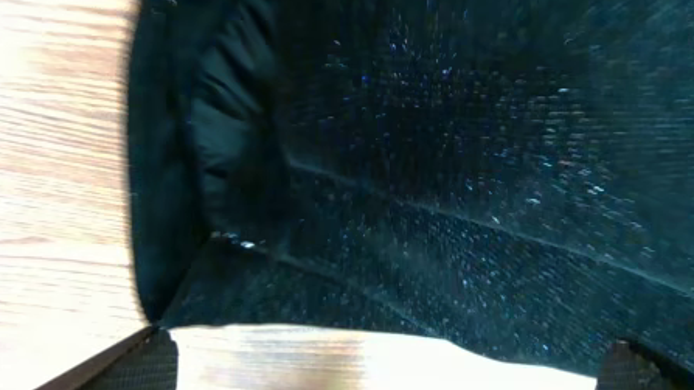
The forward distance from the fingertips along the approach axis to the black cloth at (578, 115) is 0.153 m.
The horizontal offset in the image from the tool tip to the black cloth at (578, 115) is 0.088 m to the right.
